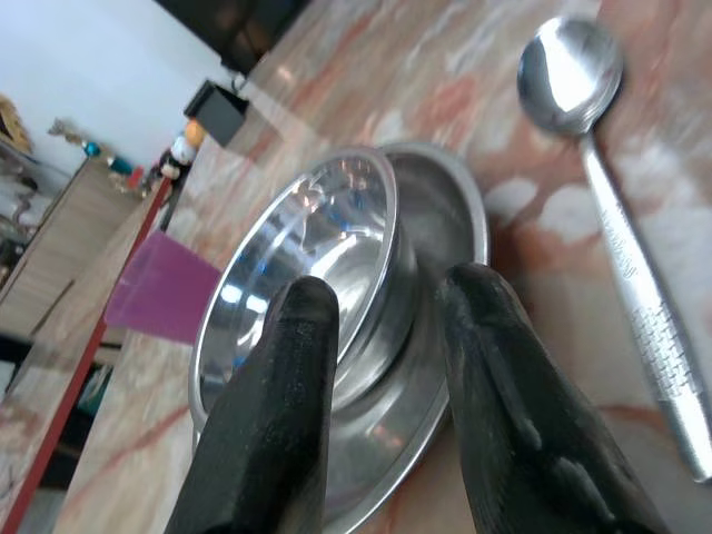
Operator: The steel bowl near x=307, y=267 or the spoon near x=606, y=190, farther from camera?
Robot: The steel bowl.
Operator: Which of the purple cup near x=156, y=292 and the steel plate near x=452, y=221 is at the greater distance from the camera?
Robot: The purple cup.
Operator: how much further back is the marble counter near x=467, y=66 compared to point x=429, y=200
Robot: 6.7 centimeters.
Operator: how far away is point x=295, y=217 from the camera in this shot
Robot: 24.7 centimeters.
Operator: Does the gap between the lens and point x=629, y=58 exceed 40 centimeters? (yes/no)
Robot: No.
Operator: How far into the scene is point x=564, y=226, counting from the camera?
Robot: 16.6 centimeters.
Operator: Can you measure the steel bowl near x=307, y=267 to the purple cup near x=156, y=292?
Robot: 11.0 centimeters.
Operator: Quick sanity check: point x=337, y=284 more than 40 centimeters out from the camera? (yes/no)
Robot: No.
